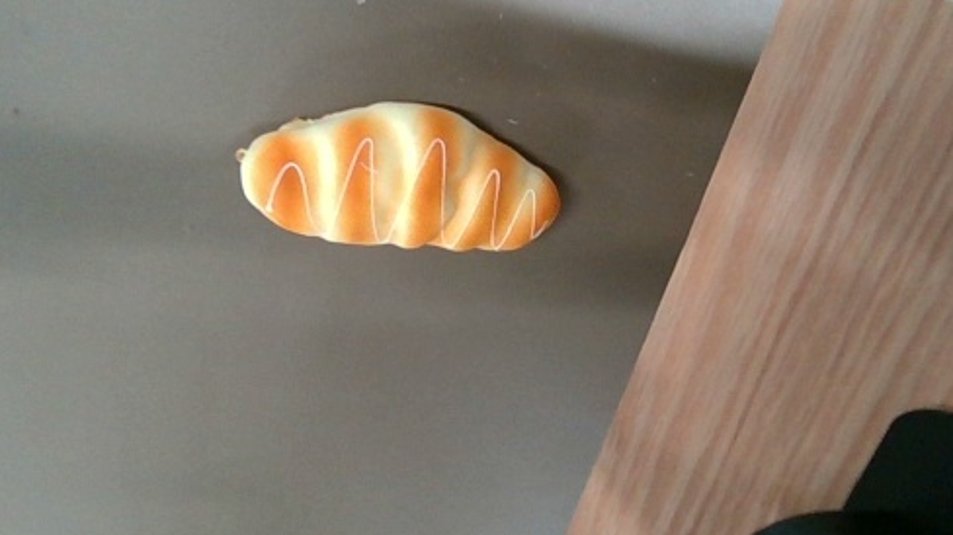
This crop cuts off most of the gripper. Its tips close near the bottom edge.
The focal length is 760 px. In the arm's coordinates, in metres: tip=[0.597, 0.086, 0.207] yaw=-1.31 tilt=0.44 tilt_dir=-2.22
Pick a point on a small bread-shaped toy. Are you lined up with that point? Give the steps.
Small bread-shaped toy: at (401, 174)
Spot straight below the gripper: (388, 211)
Offset right in the picture ≈ 0.006 m
Offset up in the picture ≈ 0.016 m
Picture right, in the arm's axes = (cos(yaw), sin(yaw)) = (cos(-1.31), sin(-1.31)) = (0.258, -0.966)
Picture up, in the arm's axes = (-sin(yaw), cos(yaw)) = (0.966, 0.258)
Move = offset right * picture right + offset up * picture up = 0.006 * (0.258, -0.966) + 0.016 * (0.966, 0.258) = (0.017, -0.002) m
Goal = tip + move = (0.597, 0.086) + (0.017, -0.002) = (0.614, 0.084) m
Length of the move = sqrt(0.017^2 + (-0.002)^2) = 0.017 m
Lined up (within 0.02 m)? 0.017 < 0.02, so yes
